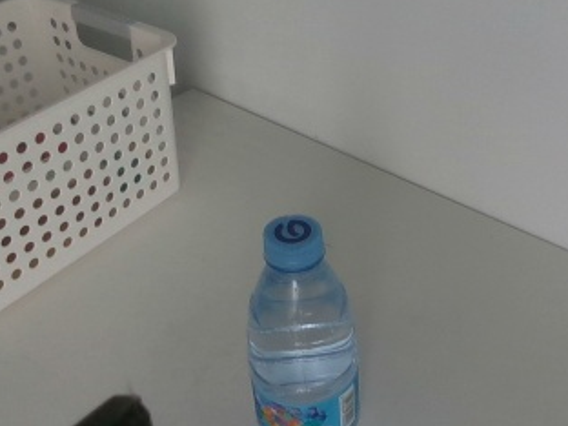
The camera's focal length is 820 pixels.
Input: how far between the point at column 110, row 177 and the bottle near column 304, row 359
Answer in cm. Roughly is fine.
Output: 29
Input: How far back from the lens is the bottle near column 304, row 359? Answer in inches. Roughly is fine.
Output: 18
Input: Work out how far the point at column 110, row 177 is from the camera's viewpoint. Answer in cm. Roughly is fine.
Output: 67
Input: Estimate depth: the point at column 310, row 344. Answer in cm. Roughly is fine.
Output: 45
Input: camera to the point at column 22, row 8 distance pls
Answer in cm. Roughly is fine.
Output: 76
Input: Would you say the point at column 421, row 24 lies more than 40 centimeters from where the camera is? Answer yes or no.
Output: Yes
